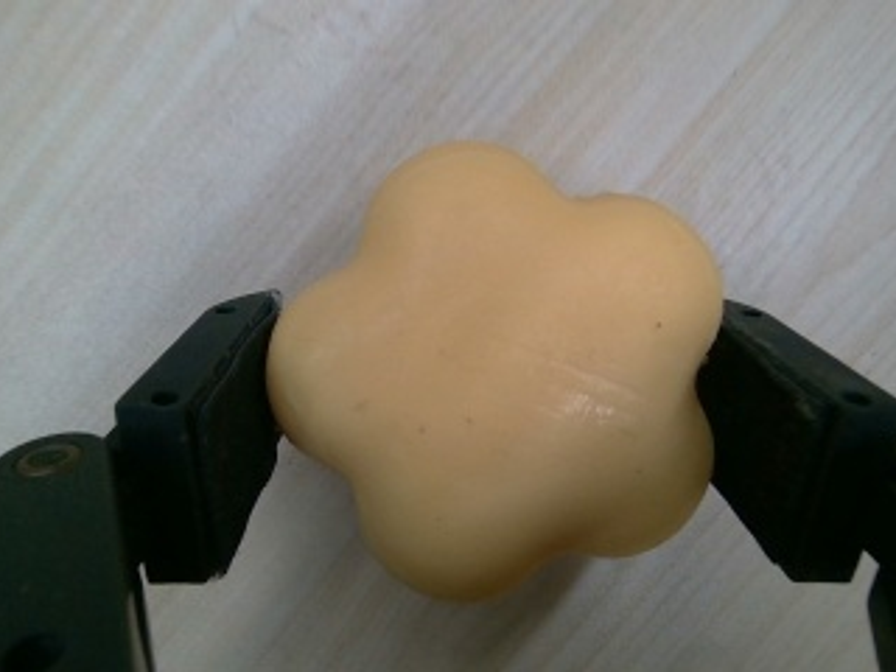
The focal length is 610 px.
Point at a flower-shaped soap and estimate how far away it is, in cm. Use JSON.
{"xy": [485, 357], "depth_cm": 7.8}
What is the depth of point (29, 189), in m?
0.115
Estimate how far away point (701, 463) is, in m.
0.085
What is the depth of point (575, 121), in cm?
11.8
